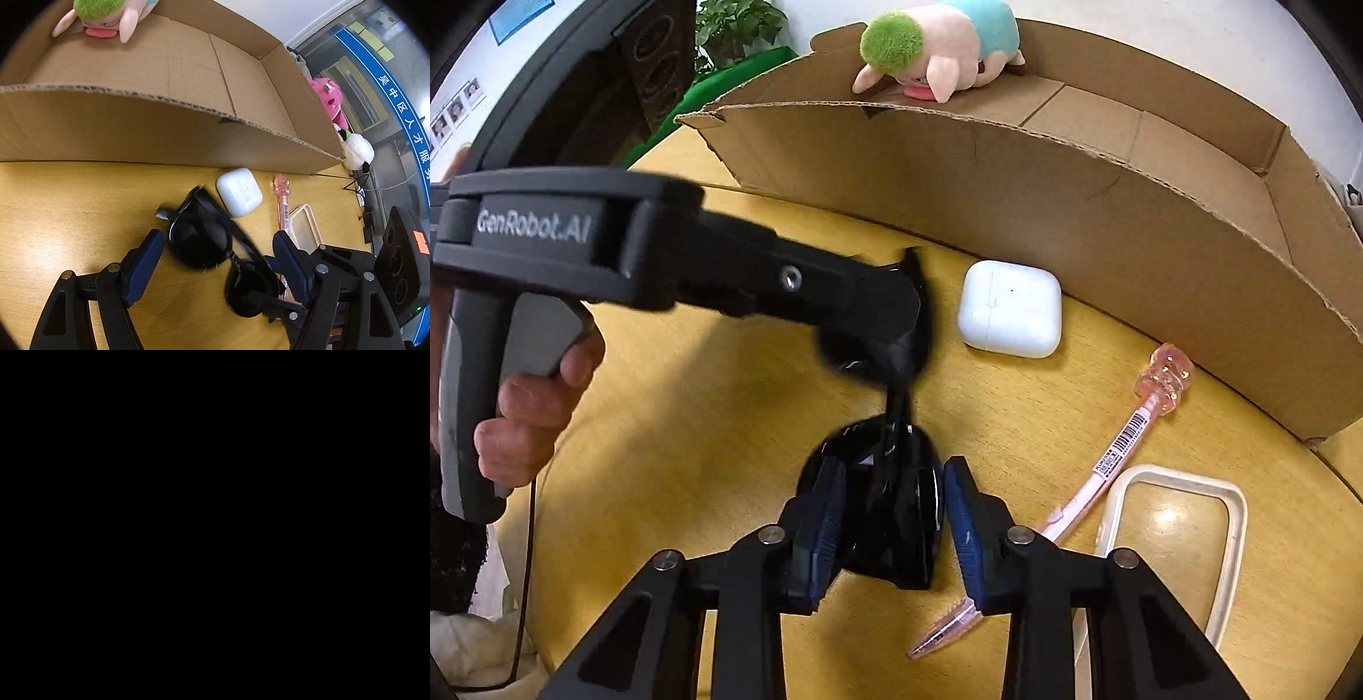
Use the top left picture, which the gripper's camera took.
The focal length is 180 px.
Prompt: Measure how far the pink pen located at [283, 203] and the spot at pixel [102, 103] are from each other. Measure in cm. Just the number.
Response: 20.5

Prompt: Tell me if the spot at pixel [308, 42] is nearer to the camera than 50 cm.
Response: No.

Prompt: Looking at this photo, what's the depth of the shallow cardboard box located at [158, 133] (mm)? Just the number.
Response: 93

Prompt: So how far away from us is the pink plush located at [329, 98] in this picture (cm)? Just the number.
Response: 44.2

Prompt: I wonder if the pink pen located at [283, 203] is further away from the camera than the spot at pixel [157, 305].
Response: Yes.

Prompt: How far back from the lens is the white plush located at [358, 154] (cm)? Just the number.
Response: 43.4

